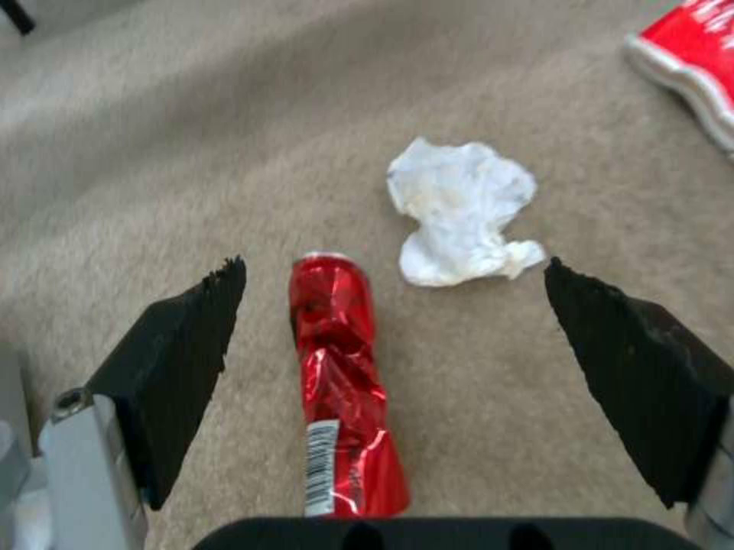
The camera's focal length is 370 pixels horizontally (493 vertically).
Give the depth of the surface at (276,380) relative to the camera. [m] Return JSON.
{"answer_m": 0.234}

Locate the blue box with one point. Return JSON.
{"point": null}

the depth at the surface at (210,441)? [m] Return JSON.
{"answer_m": 0.225}

Find a tissue. Give the pixel, then the depth in m. Return JSON.
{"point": [459, 214], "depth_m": 0.237}

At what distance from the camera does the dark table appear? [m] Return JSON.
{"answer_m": null}

